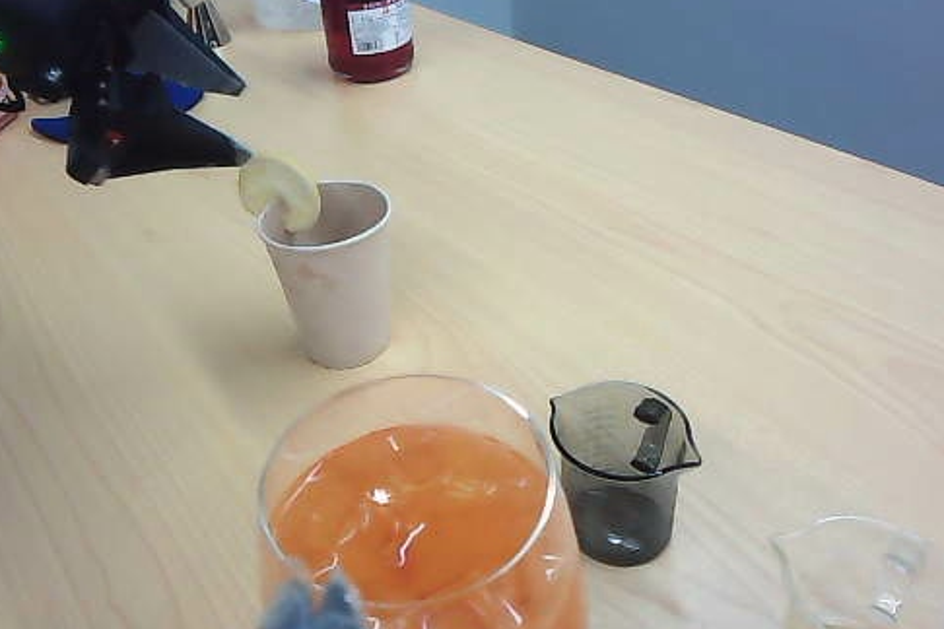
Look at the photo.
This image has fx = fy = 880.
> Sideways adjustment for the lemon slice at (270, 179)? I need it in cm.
7.4 cm to the left to line up with the lemon slice at (270, 179).
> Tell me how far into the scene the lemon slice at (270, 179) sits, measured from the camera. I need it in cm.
I'd estimate 50.6 cm.
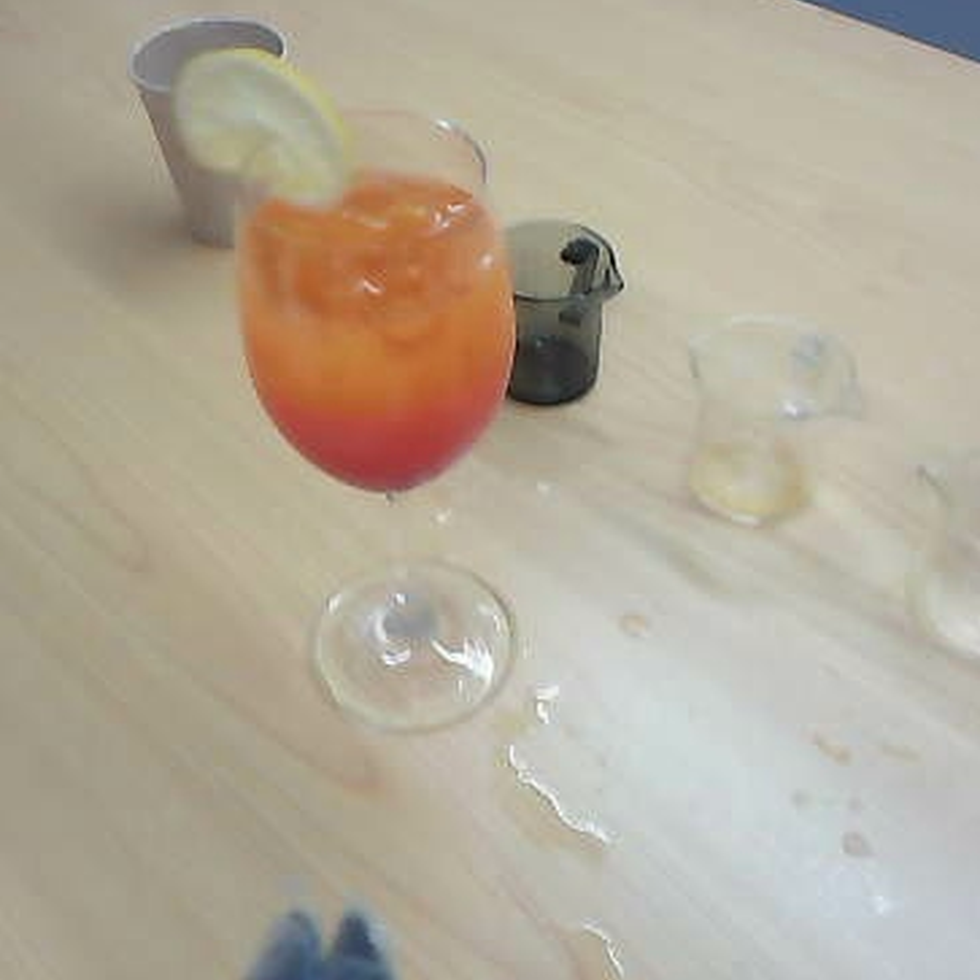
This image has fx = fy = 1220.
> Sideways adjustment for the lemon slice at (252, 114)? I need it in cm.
4.6 cm to the left to line up with the lemon slice at (252, 114).
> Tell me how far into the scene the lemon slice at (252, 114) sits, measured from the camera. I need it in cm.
I'd estimate 31.6 cm.
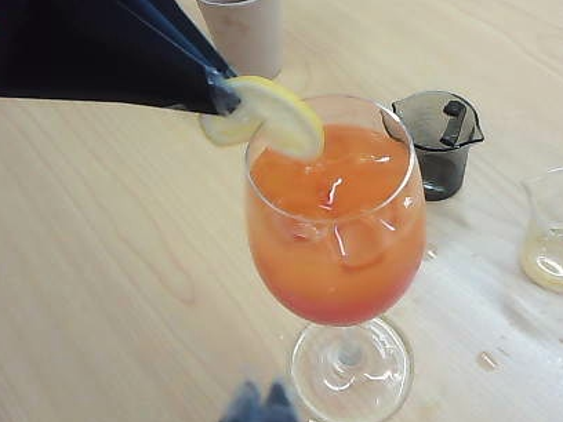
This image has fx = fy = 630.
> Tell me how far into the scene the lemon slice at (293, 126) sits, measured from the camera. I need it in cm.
I'd estimate 23.8 cm.
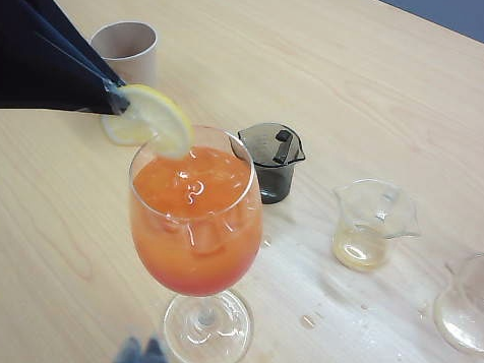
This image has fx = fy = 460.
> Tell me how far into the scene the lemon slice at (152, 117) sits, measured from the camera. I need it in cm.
I'd estimate 23.3 cm.
